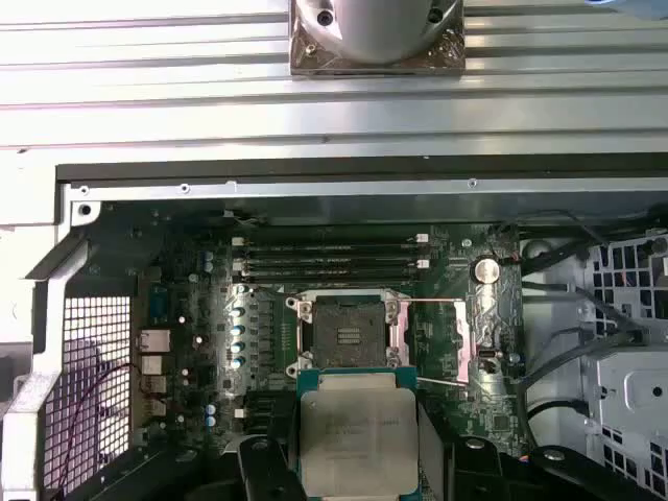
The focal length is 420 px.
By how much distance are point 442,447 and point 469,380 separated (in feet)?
0.778

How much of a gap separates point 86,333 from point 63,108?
0.240 m

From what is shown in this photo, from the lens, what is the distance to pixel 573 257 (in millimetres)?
357

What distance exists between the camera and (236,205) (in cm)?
28.6

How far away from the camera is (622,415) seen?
251mm

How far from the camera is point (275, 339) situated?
1.113 ft

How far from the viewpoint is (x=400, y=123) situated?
0.375 m

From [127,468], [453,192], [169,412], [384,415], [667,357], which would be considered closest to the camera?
[384,415]

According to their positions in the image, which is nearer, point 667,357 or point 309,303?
point 667,357

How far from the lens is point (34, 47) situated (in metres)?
0.379

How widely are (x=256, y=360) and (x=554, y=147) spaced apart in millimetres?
317

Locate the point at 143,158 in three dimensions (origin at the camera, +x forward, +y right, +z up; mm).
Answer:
(374, -171, 88)

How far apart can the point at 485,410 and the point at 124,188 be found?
305mm

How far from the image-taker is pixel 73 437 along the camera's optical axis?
9.39 inches

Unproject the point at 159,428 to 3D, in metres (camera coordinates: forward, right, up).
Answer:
(0.327, -0.137, -0.138)

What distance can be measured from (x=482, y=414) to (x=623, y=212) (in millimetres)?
193

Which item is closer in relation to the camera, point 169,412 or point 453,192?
point 453,192

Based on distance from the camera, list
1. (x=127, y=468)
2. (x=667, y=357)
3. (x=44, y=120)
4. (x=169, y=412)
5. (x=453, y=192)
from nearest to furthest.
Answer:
(x=453, y=192) < (x=667, y=357) < (x=127, y=468) < (x=169, y=412) < (x=44, y=120)

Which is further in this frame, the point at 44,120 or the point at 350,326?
the point at 44,120

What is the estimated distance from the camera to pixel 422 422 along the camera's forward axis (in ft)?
0.483

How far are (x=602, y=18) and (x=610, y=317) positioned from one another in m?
0.276

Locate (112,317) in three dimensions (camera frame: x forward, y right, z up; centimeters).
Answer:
(28.4, -15.1, -4.3)

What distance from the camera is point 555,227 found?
0.356 meters
